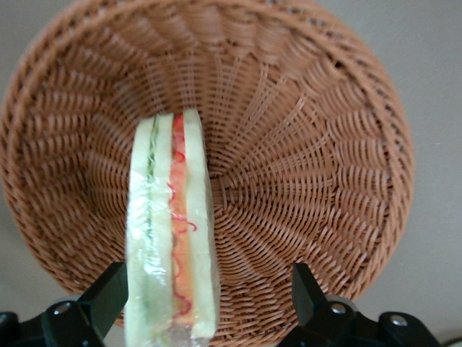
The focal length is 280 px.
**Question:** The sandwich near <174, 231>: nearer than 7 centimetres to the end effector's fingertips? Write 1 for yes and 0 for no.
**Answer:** 1

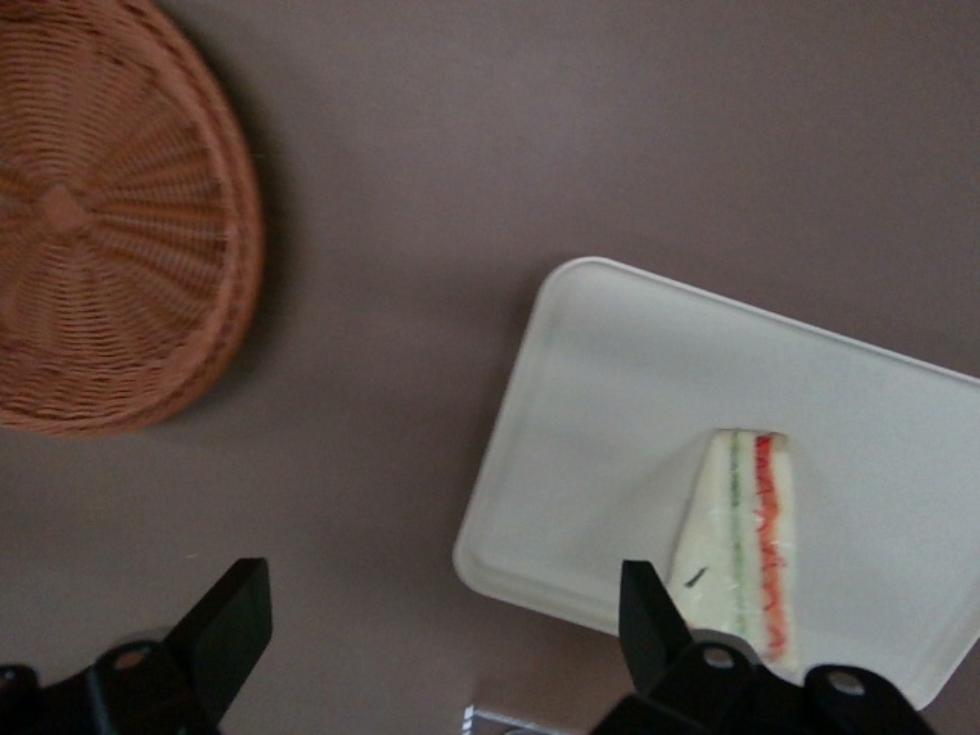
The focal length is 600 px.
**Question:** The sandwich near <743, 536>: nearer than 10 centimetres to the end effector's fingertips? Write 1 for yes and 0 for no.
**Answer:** 0

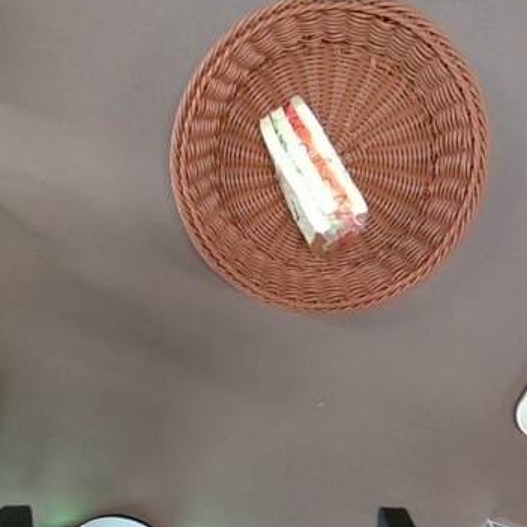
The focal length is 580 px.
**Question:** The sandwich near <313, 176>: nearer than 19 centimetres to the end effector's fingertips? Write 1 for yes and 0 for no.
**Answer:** 0

